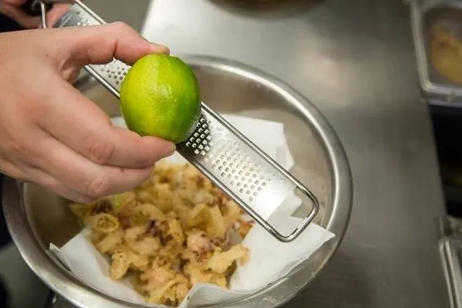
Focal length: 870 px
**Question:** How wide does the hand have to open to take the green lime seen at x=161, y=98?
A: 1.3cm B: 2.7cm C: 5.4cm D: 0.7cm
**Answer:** C: 5.4cm

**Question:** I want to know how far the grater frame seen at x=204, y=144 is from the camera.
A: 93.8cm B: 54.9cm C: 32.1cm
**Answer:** B: 54.9cm

